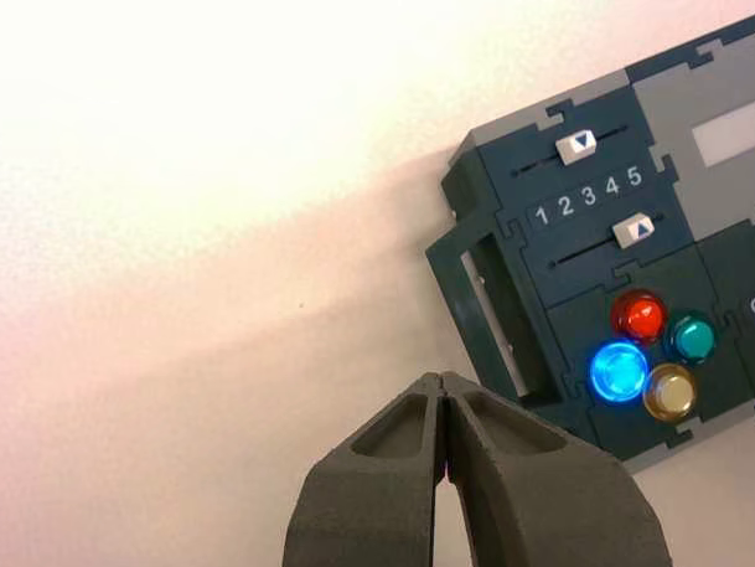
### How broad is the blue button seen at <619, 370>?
About 0.034 meters.

